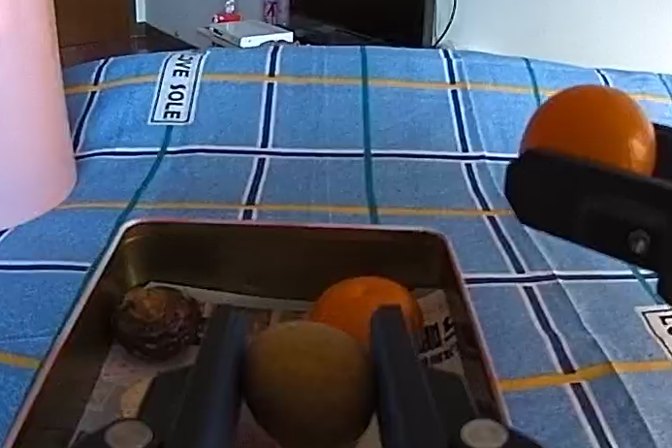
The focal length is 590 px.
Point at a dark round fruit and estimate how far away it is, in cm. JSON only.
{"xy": [156, 323], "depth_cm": 23.8}
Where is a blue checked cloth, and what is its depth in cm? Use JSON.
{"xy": [372, 132], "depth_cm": 46.3}
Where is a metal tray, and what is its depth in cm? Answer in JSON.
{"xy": [285, 239], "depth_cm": 26.8}
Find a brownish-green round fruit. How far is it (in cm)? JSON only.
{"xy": [309, 389], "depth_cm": 10.1}
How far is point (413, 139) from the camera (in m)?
0.46
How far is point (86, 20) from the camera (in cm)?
417.5
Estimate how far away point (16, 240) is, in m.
0.33
